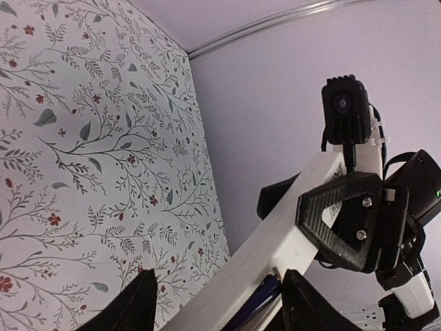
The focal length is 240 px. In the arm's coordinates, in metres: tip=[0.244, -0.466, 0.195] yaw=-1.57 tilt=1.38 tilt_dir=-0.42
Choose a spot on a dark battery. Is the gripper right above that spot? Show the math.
Dark battery: pixel (256, 304)
Where the gripper would land: (219, 284)
Gap right in the image ~ 0.005 m
Gap up in the image ~ -0.009 m
Image right, in the arm's axes = (cos(yaw), sin(yaw)) = (cos(-1.57), sin(-1.57)) = (0.001, -1.000)
Image up, in the arm's axes = (-sin(yaw), cos(yaw)) = (1.000, 0.001)
Move = gap right * image right + gap up * image up = 0.005 * (0.001, -1.000) + (-0.009) * (1.000, 0.001) = (-0.009, -0.005) m
Goal = tip + move = (0.244, -0.466) + (-0.009, -0.005) = (0.235, -0.471) m
Length of the move = sqrt((-0.009)**2 + (-0.005)**2) = 0.010 m
Lined up (within 0.02 m)? 0.010 < 0.02, so yes
